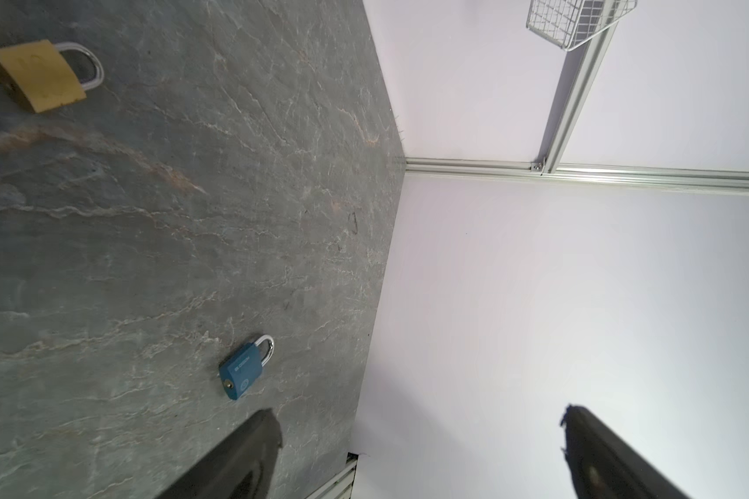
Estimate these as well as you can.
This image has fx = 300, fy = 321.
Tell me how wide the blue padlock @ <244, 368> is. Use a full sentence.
The blue padlock @ <244, 368> is roughly 3.7 centimetres across.

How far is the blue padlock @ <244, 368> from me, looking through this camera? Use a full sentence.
In camera coordinates, the blue padlock @ <244, 368> has a depth of 28.4 centimetres.

